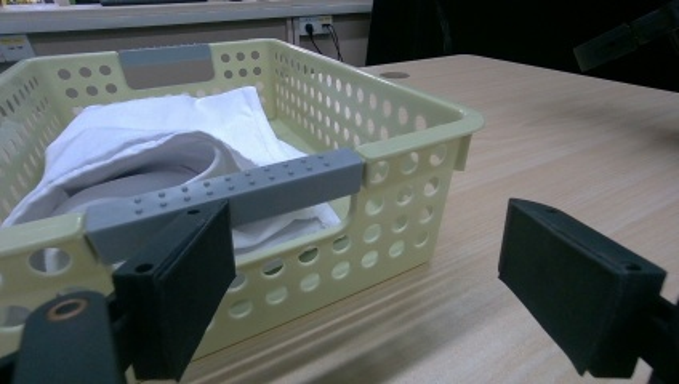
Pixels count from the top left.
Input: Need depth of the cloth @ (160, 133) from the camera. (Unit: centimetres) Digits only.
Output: 13.3
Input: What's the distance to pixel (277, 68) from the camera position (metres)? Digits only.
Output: 0.352
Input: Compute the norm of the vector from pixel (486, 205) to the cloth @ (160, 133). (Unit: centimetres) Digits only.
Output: 20.1
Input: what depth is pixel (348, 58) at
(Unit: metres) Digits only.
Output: 1.821
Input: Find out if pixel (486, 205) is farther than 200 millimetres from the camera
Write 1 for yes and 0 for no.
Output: 1
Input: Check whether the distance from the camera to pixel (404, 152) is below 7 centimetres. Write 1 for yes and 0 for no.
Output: 0
